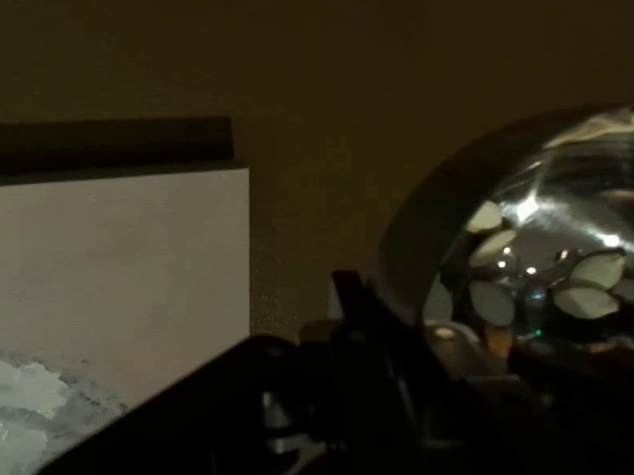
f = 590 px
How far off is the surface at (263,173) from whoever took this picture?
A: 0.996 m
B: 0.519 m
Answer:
B
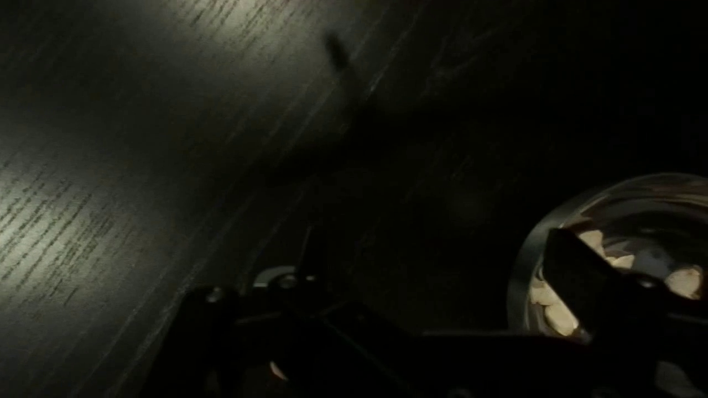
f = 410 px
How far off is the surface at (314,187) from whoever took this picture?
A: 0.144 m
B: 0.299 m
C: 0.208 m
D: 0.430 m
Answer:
C
